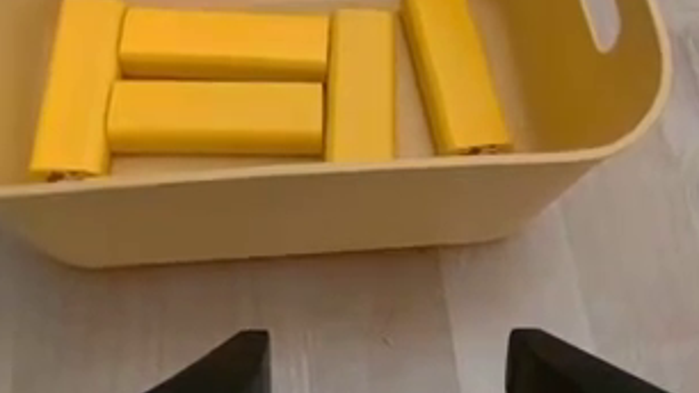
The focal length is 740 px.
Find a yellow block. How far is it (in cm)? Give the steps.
Location: (467, 122)
Edges: (419, 77), (486, 60)
Apparent span = sqrt((486 - 419)^2 + (77 - 60)^2) = 69 px
Physical span: about 2.5 cm
Depth = focal length * physical span / apparent span = 740 * 2.5 / 69 = 26.8 cm
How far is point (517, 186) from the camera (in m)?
0.193
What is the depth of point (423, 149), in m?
0.262
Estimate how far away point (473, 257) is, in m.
0.250
